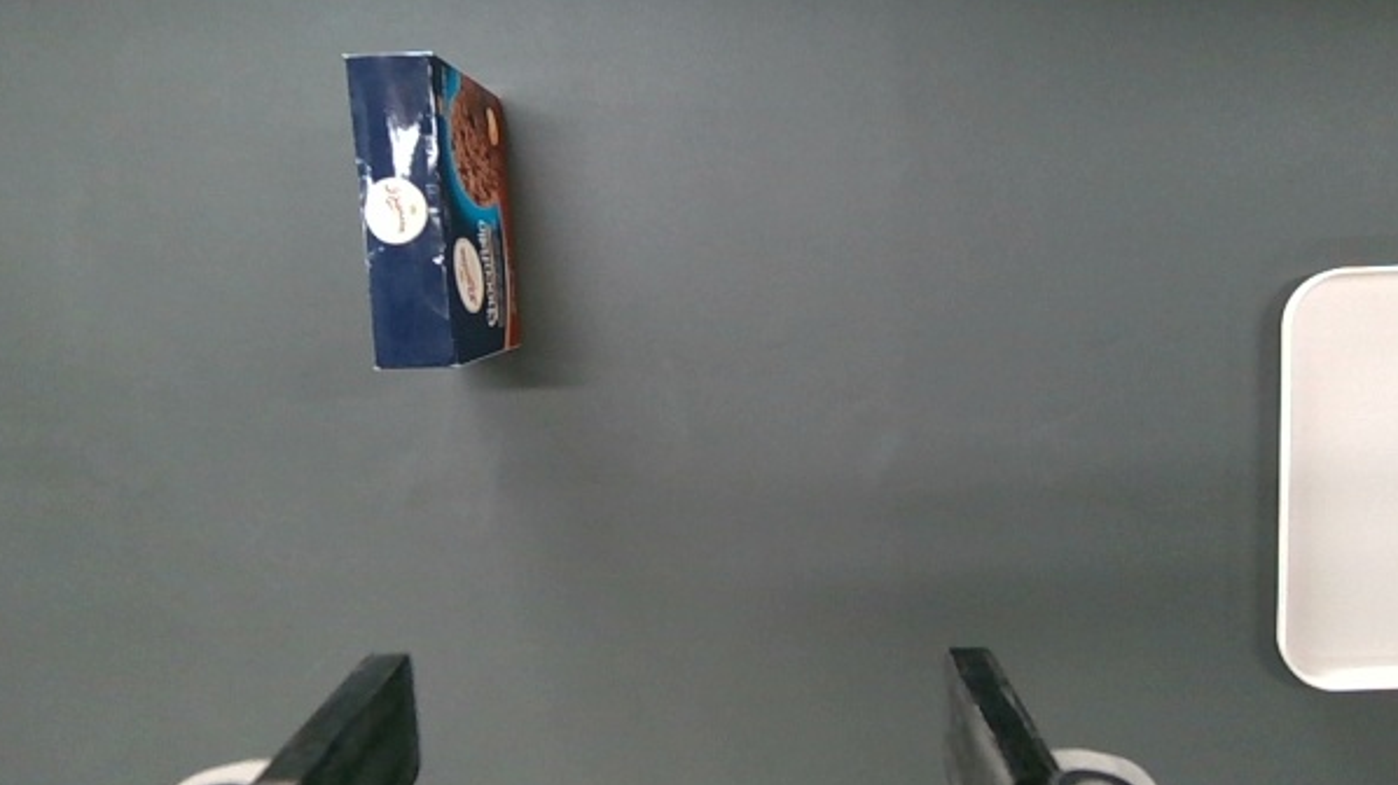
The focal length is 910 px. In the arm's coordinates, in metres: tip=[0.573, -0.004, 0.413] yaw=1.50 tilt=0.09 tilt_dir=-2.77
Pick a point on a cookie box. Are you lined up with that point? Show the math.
Cookie box: pixel (433, 211)
Going straight down, the gripper lands at: (741, 390)
Gap right in the image ≈ -0.144 m
Gap up in the image ≈ 0.102 m
Image right, in the arm's axes = (cos(yaw), sin(yaw)) = (cos(1.50), sin(1.50)) = (0.071, 0.997)
Image up, in the arm's axes = (-sin(yaw), cos(yaw)) = (-0.997, 0.071)
Move = gap right * image right + gap up * image up = -0.144 * (0.071, 0.997) + 0.102 * (-0.997, 0.071) = (-0.112, -0.136) m
New position = tip + move = (0.573, -0.004) + (-0.112, -0.136) = (0.461, -0.140) m
Length of the move = sqrt((-0.112)^2 + (-0.136)^2) = 0.176 m
Lined up (within 0.02 m)? 0.176 >= 0.02, so no
